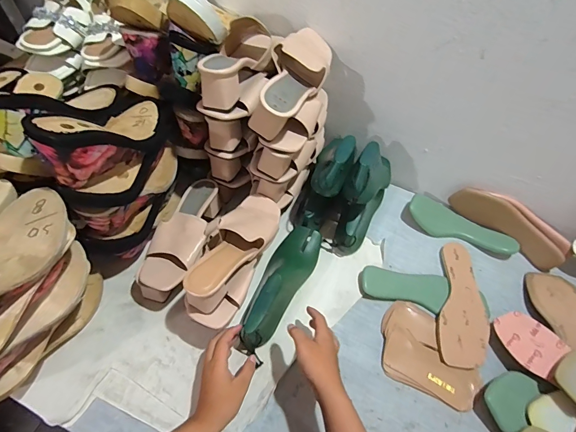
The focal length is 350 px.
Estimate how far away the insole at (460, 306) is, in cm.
65.6
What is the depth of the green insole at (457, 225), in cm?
74.5
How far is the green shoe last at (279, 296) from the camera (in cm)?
62.0
